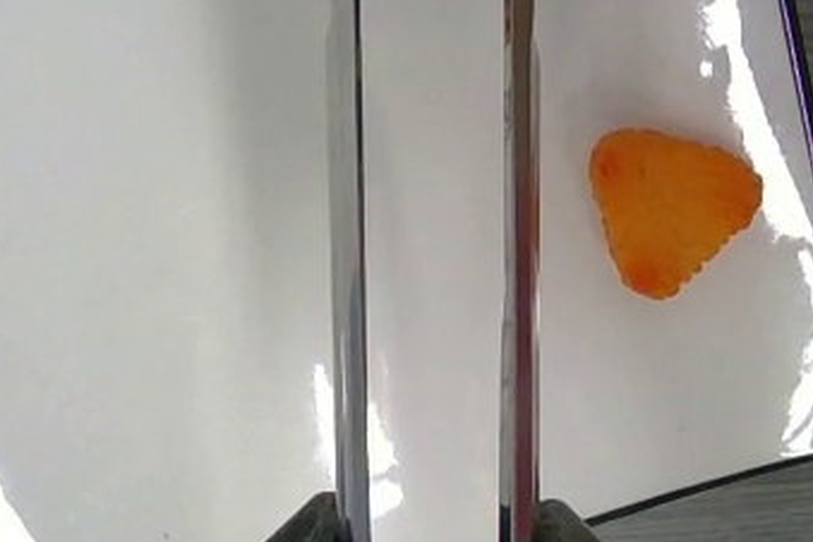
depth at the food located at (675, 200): 190 millimeters
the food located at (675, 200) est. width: 32 millimeters
